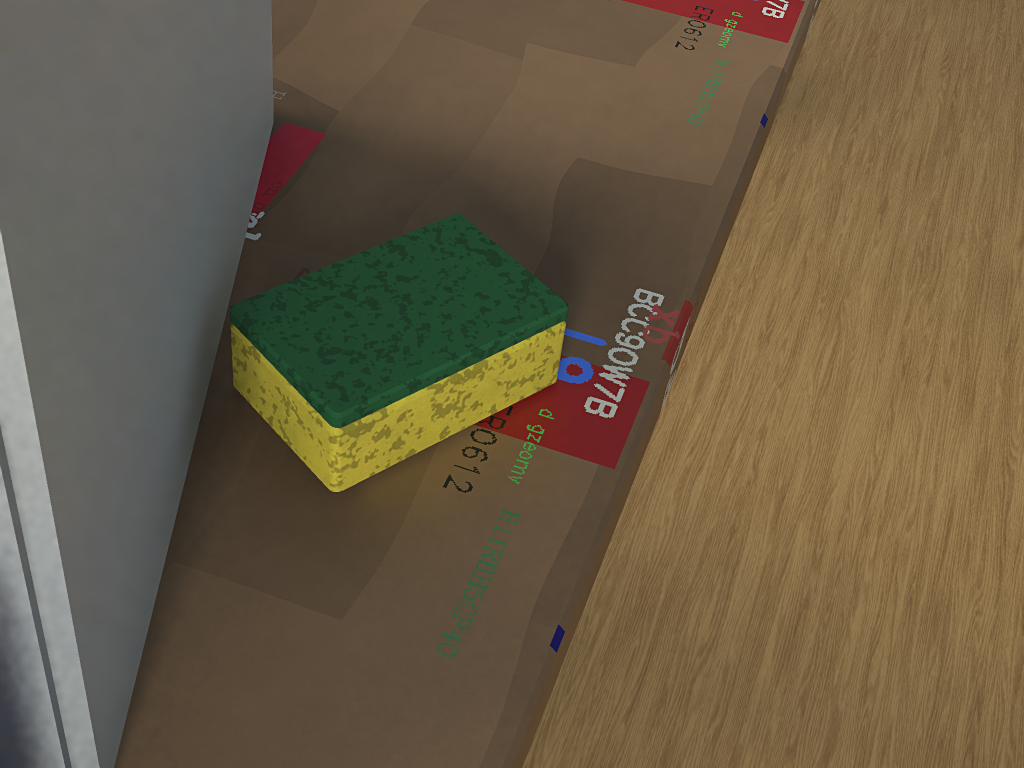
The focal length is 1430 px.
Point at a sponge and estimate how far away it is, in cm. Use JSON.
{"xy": [395, 348], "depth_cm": 41.6}
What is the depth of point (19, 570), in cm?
27.5
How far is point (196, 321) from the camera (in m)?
0.413
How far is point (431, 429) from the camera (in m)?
0.428
